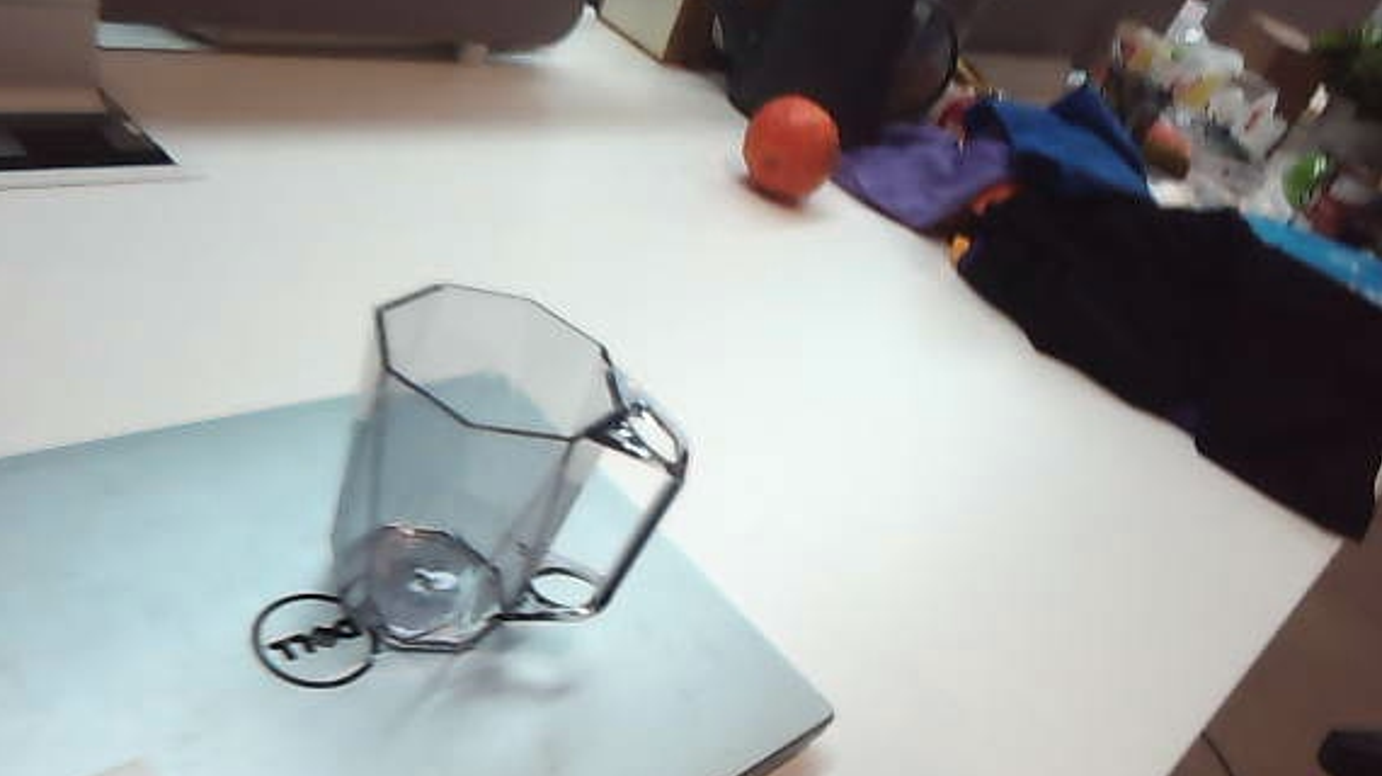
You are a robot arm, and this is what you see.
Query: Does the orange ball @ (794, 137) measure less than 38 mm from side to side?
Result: no
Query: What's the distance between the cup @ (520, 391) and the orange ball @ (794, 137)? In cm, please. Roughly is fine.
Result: Straight line: 56 cm.
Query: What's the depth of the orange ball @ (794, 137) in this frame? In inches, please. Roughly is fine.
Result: That's 34 in.
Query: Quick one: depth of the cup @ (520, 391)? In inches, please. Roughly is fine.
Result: Roughly 15 in.
